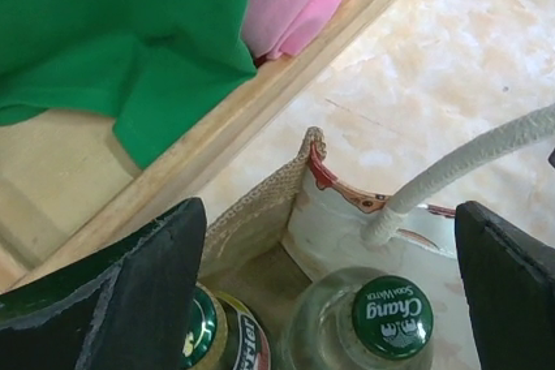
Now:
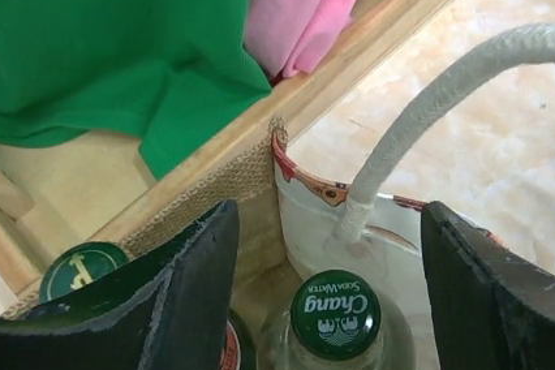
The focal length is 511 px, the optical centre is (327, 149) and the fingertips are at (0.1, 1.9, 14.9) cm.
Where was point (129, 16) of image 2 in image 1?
out of view
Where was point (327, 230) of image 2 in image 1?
[349, 231]
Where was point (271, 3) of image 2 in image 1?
out of view
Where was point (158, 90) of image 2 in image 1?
[129, 67]
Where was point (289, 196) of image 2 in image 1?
[318, 201]
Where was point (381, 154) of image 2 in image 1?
[436, 177]
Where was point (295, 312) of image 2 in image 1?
[358, 318]
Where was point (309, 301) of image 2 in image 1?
[369, 308]
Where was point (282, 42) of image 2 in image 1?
[273, 27]
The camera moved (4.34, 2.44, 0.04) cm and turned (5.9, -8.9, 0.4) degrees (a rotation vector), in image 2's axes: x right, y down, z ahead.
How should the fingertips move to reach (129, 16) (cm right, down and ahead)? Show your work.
In image 1: out of view, so can't triangulate
Depth by eye: about 33.0 cm
Right of the camera: about -12.9 cm
Down from the camera: about -8.7 cm
Offset = (right, down, depth) - fingertips = (-12.9, -8.7, 33.0) - (0.1, 1.9, 14.9) = (-13.0, -10.6, 18.1) cm
Between the fingers? no
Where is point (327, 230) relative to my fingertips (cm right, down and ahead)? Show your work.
In image 1: (349, 231)
Lens distortion: small
Corrected for the turn = (349, 231) rotated by (-5.9, 8.9, -0.4) degrees = (432, 288)
Shift in x = 432 - 327 = 105 px
Pixels from centre = 432 - 327 = 105 px
Depth = (focal length * move right - pixels from centre * move ahead) / shift = (511 * 4.34 - 105 * 0.04) / 105 = (2217.74 - 4.2) / 105 = 2213.54 / 105 = 21.1 cm
Right of the camera = (x - centre x) * depth / focal length = (327 - 327) * 21.1 / 511 = 0.0 cm
Down from the camera = (y - centre y) * depth / focal length = (230 - 149) * 21.1 / 511 = 3.3 cm
Offset = (right, down, depth) - fingertips = (0.0, 3.3, 21.1) - (0.1, 1.9, 14.9) = (-0.1, 1.4, 6.2) cm
Between the fingers? no
